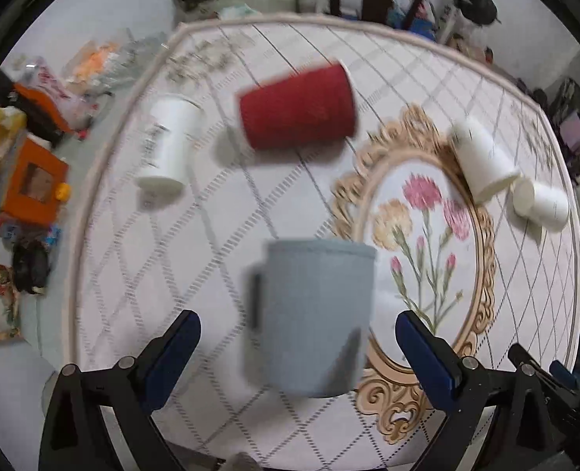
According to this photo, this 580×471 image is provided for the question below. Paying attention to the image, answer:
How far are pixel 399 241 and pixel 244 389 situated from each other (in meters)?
0.223

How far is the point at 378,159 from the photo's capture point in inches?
10.00

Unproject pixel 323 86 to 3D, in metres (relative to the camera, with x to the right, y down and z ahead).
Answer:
(0.029, -0.134, 0.184)

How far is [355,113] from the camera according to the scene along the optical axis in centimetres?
19.5

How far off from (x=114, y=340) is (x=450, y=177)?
18.51 inches

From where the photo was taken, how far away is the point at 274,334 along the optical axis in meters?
0.151

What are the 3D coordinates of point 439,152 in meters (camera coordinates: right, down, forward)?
(0.194, -0.111, 0.256)

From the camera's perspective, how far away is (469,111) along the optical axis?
27.5cm

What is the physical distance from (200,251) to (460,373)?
23.7 centimetres

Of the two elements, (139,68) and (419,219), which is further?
(139,68)

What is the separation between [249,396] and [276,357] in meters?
0.104

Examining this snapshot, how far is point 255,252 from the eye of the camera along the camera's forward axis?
0.771ft

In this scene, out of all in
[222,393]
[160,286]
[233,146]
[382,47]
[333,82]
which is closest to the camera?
[333,82]

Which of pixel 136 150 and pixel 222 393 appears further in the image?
pixel 136 150

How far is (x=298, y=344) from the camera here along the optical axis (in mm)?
142

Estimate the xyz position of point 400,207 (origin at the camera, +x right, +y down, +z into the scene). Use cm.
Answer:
(12.1, -3.2, 24.1)

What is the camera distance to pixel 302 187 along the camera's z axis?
248 mm

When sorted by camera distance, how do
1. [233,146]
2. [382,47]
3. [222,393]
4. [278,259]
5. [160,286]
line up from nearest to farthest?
1. [278,259]
2. [222,393]
3. [160,286]
4. [233,146]
5. [382,47]

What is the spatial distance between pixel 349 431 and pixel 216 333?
0.182 m

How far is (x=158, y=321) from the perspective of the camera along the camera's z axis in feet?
0.726

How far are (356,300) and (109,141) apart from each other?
40.2 cm

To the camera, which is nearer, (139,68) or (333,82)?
(333,82)

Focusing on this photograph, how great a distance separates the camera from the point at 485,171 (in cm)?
18.3
